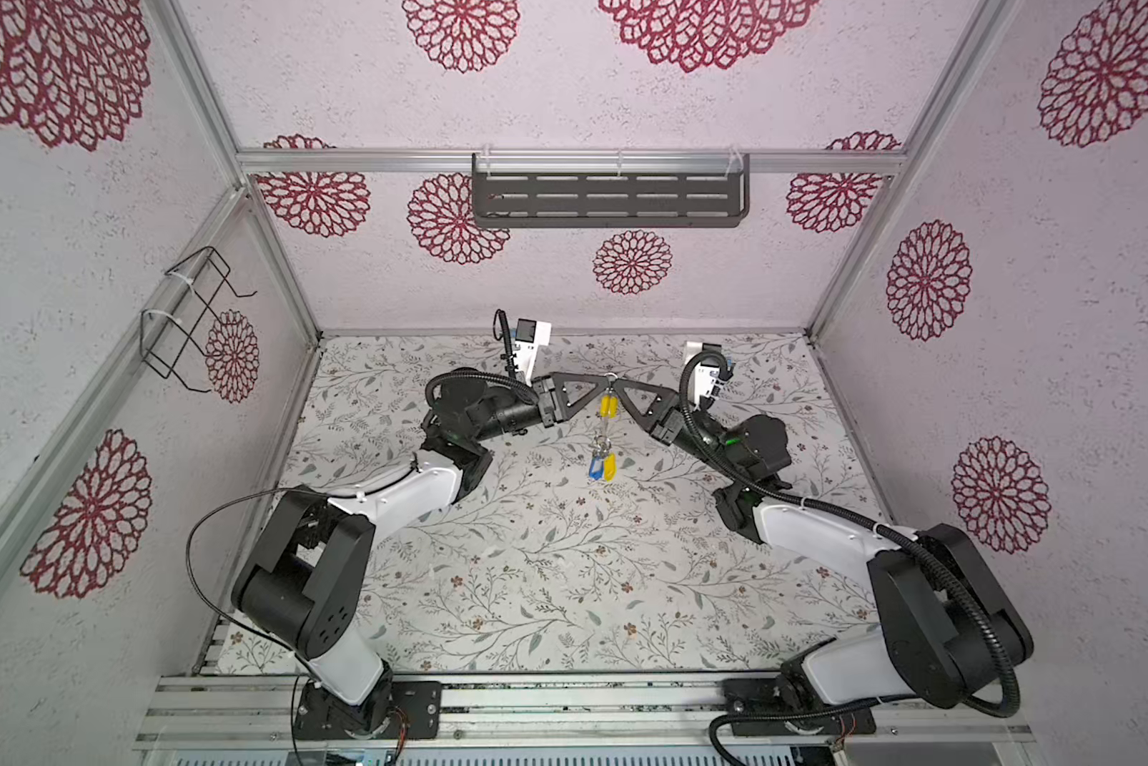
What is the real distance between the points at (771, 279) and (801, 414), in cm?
30.8
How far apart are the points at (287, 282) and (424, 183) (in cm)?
38.5
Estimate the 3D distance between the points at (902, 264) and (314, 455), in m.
1.18
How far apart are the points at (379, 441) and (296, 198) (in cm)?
49.4
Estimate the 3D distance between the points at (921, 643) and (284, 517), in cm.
56.4
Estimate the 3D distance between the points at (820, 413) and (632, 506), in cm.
45.7
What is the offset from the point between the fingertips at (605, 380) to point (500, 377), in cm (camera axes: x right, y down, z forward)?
-13.2, -0.2, -16.2
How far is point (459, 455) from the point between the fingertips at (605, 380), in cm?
22.1
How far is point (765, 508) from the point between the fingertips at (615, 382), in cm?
24.5
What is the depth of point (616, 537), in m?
0.93
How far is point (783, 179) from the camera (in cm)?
100.2
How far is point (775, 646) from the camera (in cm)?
81.5
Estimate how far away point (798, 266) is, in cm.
115.1
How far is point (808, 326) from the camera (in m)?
1.27
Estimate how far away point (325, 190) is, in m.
1.01
